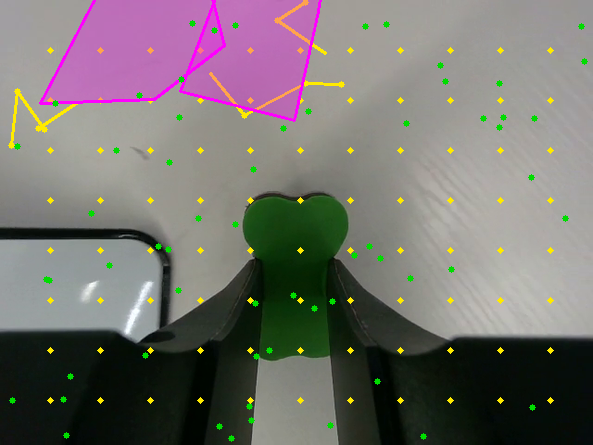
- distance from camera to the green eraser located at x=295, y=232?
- It's about 5.7in away.
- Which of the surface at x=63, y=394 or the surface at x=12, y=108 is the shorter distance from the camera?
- The surface at x=63, y=394, I think.
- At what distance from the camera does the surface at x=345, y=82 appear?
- 7.8in or so.
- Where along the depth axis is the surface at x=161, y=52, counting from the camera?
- The depth is 8.7in.
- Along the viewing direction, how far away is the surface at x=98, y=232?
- Depth: 9.2in.
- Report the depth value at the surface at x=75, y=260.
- It's about 9.4in away.
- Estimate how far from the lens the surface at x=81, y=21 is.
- Close to 9.1in.
